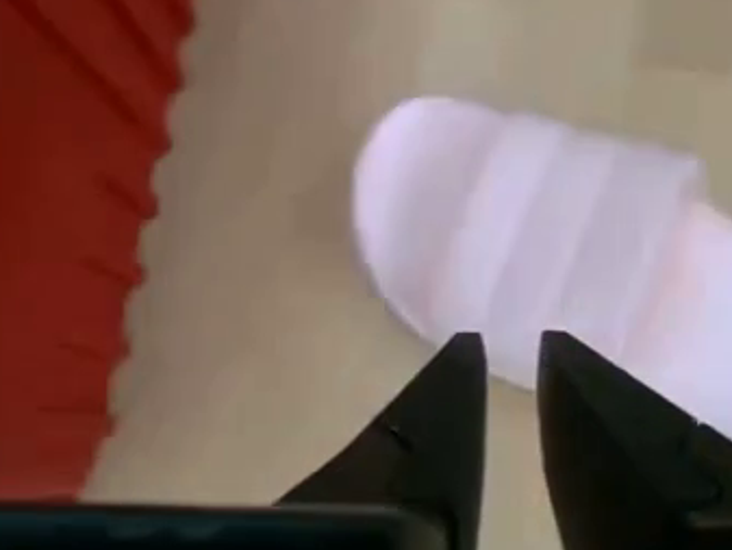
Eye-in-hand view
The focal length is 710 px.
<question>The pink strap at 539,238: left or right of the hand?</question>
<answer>right</answer>
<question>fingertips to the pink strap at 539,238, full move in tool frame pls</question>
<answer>2.9 cm right, then 2.6 cm down, then 13.6 cm forward</answer>
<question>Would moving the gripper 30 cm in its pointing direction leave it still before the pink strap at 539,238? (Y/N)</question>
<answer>N</answer>
